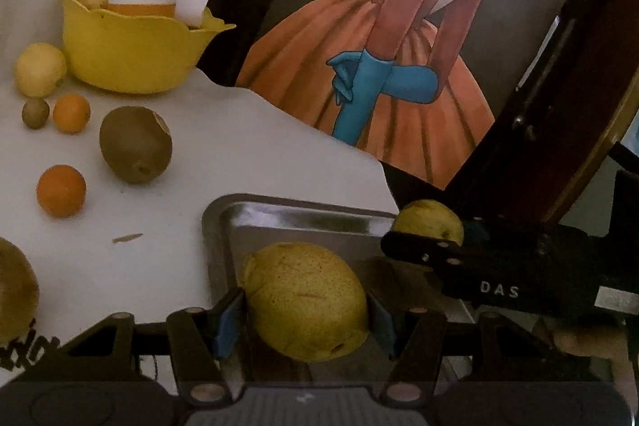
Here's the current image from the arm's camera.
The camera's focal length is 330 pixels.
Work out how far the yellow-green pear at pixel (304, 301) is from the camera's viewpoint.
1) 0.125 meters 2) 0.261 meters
1) 0.125 meters
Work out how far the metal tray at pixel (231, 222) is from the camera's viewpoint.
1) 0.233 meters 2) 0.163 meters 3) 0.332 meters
1) 0.233 meters
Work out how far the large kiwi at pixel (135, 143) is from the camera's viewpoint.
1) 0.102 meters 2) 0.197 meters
2) 0.197 meters
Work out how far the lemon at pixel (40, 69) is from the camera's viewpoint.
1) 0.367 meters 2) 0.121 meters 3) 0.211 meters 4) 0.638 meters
3) 0.211 meters
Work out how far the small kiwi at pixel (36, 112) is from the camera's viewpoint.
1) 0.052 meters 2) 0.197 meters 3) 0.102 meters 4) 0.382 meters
2) 0.197 meters
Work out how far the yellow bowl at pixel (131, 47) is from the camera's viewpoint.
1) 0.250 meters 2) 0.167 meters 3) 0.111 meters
1) 0.250 meters
